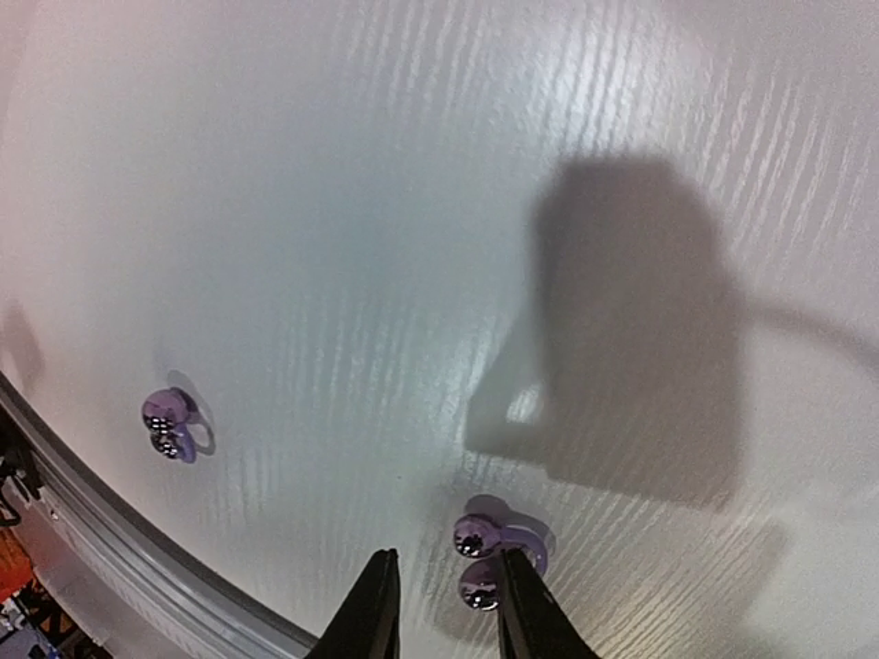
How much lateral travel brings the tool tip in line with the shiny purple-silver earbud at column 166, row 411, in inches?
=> left by 3.8
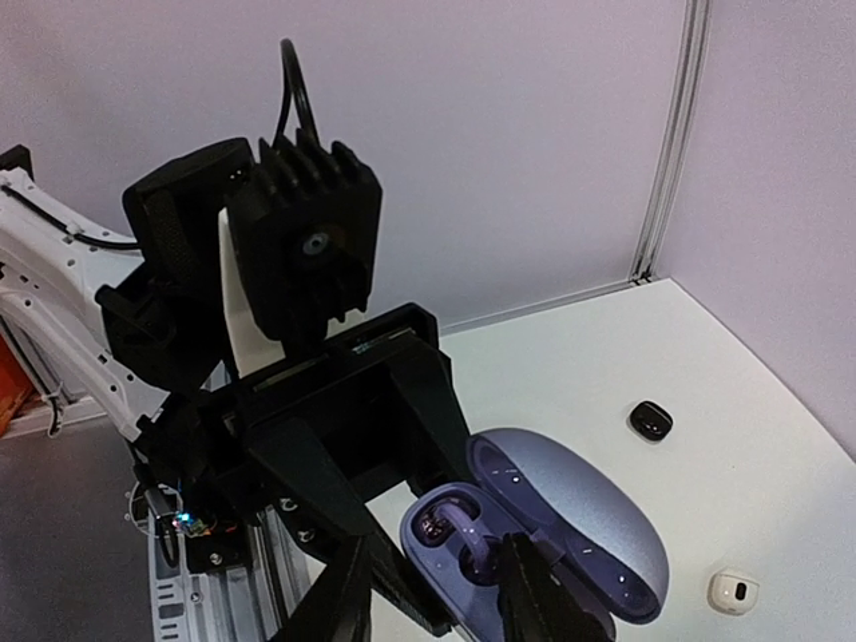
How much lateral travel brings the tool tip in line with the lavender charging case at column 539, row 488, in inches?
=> right by 0.9
